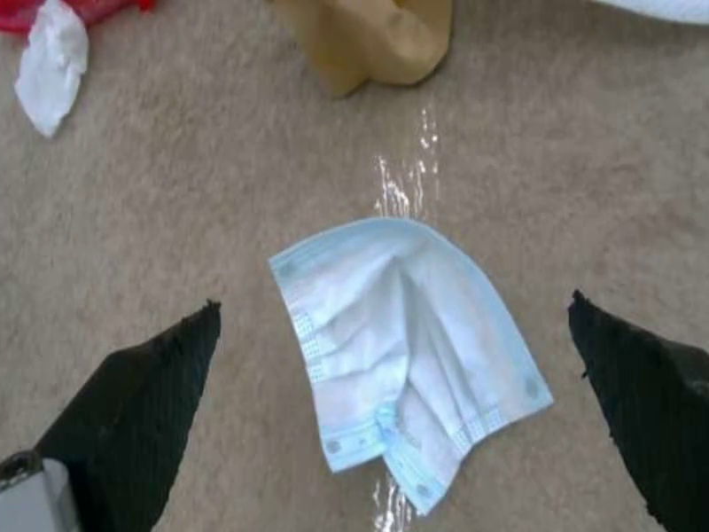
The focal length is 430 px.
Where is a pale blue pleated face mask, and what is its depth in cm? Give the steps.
Pixel: (405, 356)
Edge pixels: (313, 403), (504, 303)
Apparent size = sqrt((504 - 313)**2 + (403 - 303)**2) = 216 px
Physical size ~ 10.2 cm
Distance = focal length * physical size / apparent size = 430 * 10.2 / 216 = 20.3 cm
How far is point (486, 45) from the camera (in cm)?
27.5
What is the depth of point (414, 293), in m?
0.219
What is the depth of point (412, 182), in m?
0.270
